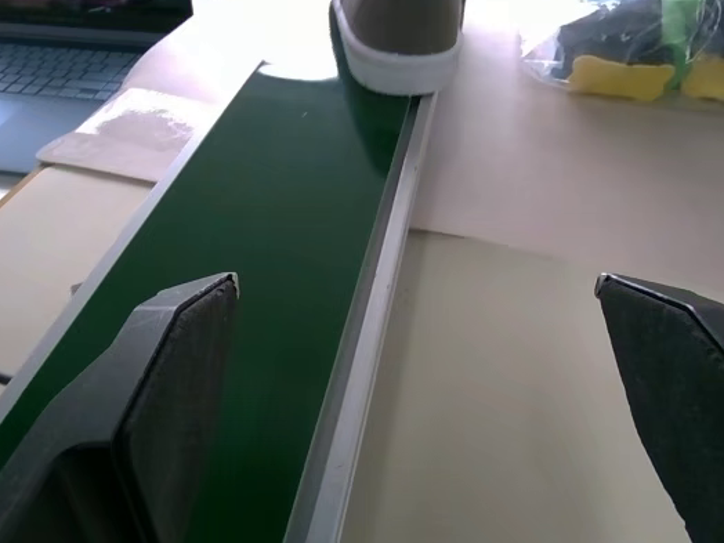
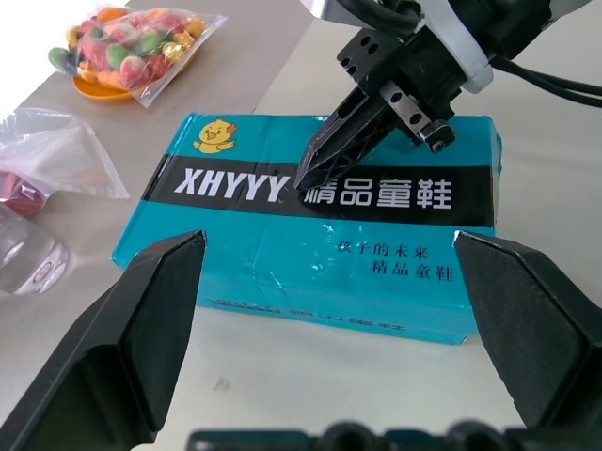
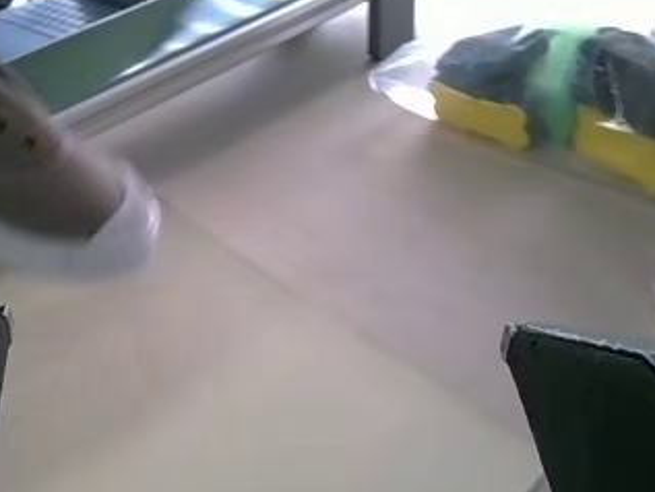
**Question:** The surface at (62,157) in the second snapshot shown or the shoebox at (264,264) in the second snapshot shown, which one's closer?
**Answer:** the shoebox at (264,264) in the second snapshot shown

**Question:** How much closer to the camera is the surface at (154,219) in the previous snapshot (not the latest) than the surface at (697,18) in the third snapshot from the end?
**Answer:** 11.7cm

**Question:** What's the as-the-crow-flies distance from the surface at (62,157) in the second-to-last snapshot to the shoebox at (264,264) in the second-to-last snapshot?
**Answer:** approx. 29.8cm

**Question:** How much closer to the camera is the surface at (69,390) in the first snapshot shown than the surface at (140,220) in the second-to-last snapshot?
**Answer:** 18.2cm

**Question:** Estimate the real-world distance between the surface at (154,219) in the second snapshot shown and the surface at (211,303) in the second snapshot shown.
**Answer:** approx. 7.4cm

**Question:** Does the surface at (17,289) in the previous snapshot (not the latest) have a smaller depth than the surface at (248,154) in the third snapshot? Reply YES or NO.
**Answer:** YES

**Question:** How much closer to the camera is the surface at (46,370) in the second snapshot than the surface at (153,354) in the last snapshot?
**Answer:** 32.4cm

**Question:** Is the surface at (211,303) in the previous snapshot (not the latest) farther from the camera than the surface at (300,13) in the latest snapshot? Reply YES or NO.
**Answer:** NO

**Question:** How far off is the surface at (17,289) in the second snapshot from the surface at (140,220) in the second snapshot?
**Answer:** approx. 19.6cm

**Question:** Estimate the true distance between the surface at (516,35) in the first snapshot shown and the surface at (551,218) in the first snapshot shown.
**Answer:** approx. 23.0cm

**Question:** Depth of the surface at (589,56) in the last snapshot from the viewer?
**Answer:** approx. 47.8cm

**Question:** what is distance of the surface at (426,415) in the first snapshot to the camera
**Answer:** approx. 20.7cm

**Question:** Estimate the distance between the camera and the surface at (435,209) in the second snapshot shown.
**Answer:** approx. 19.9cm

